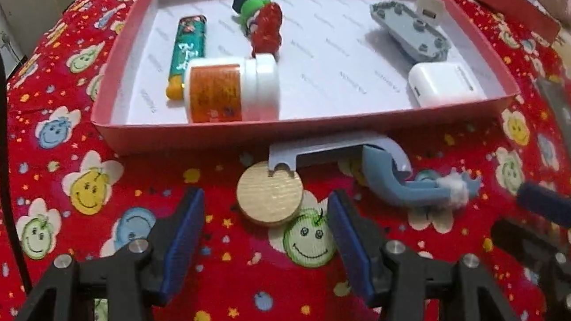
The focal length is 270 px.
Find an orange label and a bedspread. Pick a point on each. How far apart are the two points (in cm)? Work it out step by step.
Orange label: at (215, 90), depth ≈ 11.8 cm
Bedspread: at (259, 315), depth ≈ 9.9 cm
Gap in the image plane ≈ 10.2 cm
Depth gap = 11.8 - 9.9 = 1.9 cm
Distance = √(gap in the image plane² + depth gap²) = √(10.2² + 1.9²) = 10.4 cm
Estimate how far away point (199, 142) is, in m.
0.130
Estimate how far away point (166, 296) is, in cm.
6.3
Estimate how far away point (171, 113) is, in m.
0.157
